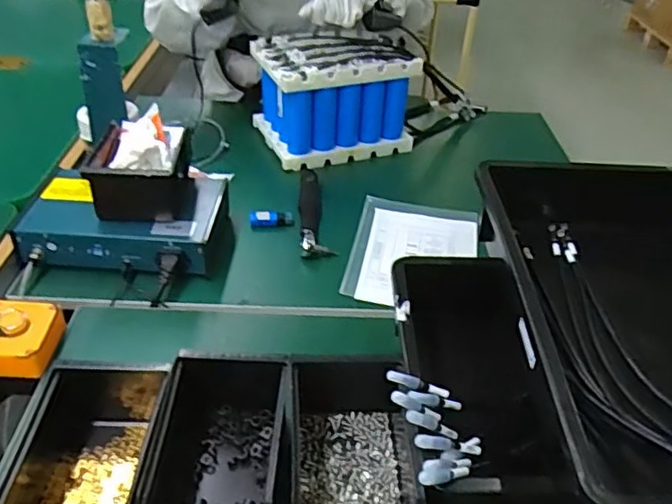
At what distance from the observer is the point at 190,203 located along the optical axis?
78.7cm

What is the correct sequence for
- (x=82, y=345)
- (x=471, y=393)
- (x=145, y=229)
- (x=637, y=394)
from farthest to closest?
1. (x=145, y=229)
2. (x=82, y=345)
3. (x=471, y=393)
4. (x=637, y=394)

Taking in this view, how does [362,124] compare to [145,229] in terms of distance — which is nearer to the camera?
[145,229]

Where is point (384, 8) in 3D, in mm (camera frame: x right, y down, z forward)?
(82, -414, 1038)

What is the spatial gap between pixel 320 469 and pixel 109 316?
0.313 m

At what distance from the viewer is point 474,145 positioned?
114.6cm

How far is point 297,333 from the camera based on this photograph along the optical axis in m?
0.709

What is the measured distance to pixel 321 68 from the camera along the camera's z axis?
36.74 inches

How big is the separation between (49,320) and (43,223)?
0.153 m

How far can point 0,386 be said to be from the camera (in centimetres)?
66.2

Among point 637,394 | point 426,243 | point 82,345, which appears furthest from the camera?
point 426,243

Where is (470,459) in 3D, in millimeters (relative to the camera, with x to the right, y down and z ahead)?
(108, 167, 492)

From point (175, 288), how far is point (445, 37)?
5.015 ft

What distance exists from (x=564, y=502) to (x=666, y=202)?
0.399 m

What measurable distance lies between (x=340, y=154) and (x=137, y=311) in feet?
1.449

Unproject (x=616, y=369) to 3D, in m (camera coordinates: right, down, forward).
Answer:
(0.251, 0.106, 0.548)

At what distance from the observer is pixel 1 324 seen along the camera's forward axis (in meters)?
0.617

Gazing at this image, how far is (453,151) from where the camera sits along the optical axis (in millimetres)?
1141

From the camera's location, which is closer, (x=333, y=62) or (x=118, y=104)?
(x=118, y=104)

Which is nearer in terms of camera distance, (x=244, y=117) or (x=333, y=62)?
(x=333, y=62)

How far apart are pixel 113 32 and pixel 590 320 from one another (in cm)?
69.4

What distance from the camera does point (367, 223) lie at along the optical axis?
0.864 m

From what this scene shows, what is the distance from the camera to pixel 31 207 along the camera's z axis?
76.5 cm
